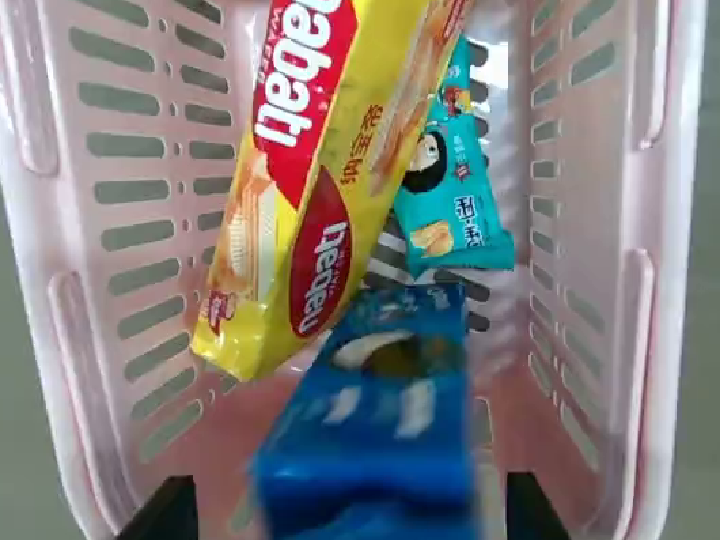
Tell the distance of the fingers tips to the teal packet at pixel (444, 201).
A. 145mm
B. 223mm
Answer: A
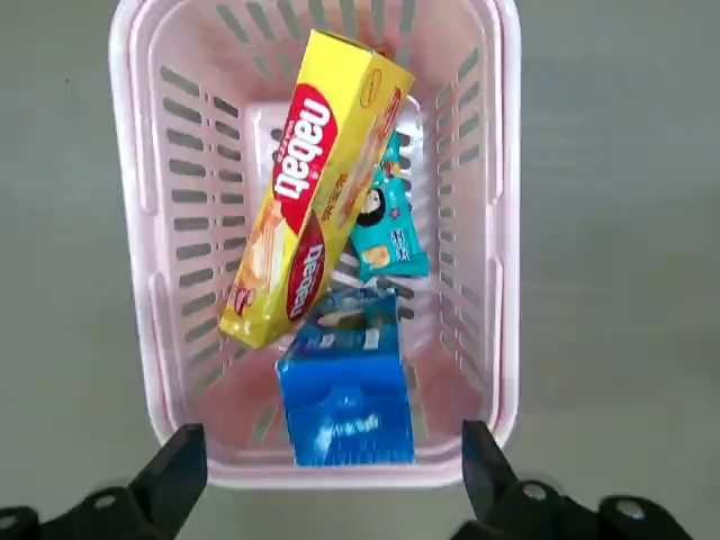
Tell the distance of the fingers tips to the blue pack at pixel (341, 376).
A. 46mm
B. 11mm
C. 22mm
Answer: A
